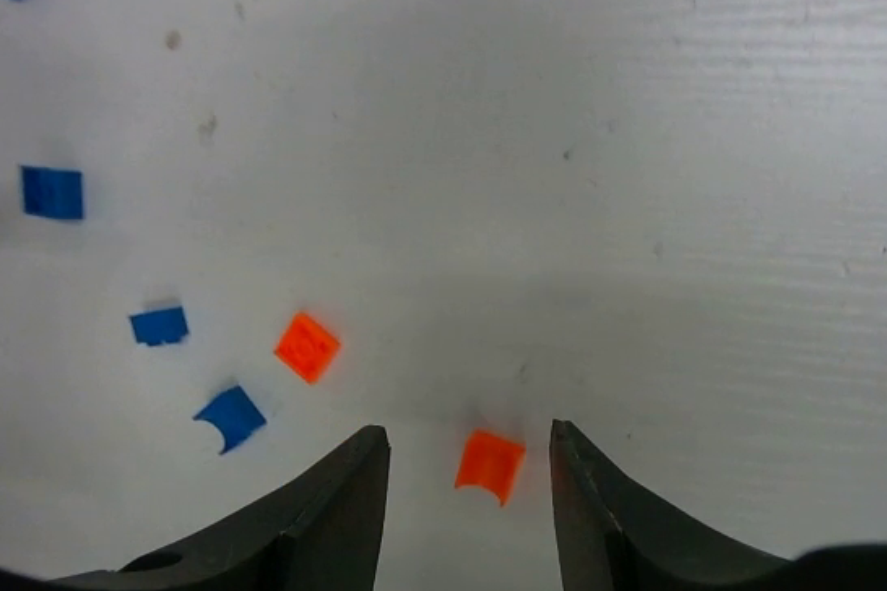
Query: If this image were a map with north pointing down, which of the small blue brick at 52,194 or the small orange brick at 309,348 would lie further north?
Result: The small orange brick
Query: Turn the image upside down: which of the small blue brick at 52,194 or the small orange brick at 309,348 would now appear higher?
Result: The small orange brick
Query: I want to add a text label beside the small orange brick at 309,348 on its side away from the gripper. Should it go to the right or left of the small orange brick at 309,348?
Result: Left
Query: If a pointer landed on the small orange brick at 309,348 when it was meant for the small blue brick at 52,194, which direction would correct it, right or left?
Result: Left
